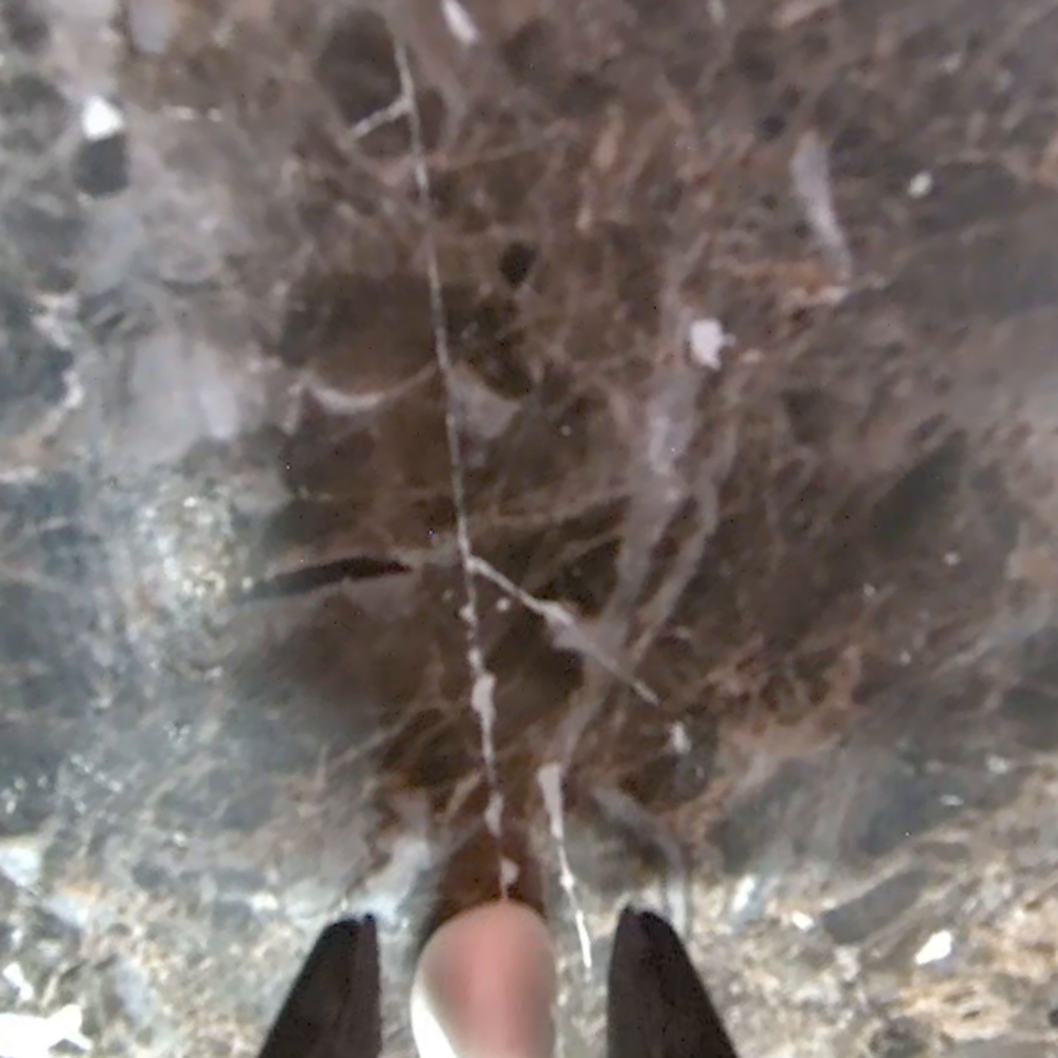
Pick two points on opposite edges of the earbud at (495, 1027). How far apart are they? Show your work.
True size ≈ 1.5 cm
Edges: (412, 1027), (554, 1027)
Size in pixels = 554 − 412 = 142 px
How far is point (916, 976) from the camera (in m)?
0.108
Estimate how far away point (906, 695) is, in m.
0.096
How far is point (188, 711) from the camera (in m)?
0.096
